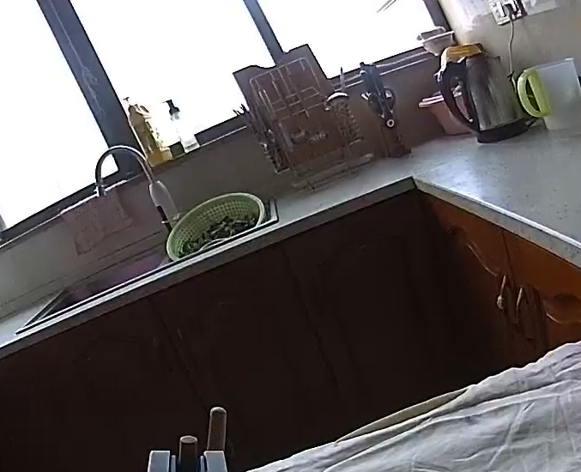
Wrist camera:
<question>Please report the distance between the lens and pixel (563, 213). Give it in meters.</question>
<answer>Close to 0.653 m.</answer>
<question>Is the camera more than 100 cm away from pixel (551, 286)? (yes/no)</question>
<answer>No.</answer>
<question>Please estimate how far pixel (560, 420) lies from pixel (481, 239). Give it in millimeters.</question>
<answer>Roughly 598 mm.</answer>
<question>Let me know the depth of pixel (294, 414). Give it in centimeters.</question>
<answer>Pixel (294, 414) sits about 136.8 cm away.</answer>
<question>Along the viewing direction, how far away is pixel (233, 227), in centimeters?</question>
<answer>Roughly 151.5 cm.</answer>
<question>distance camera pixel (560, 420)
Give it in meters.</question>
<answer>Looks like 0.369 m.</answer>
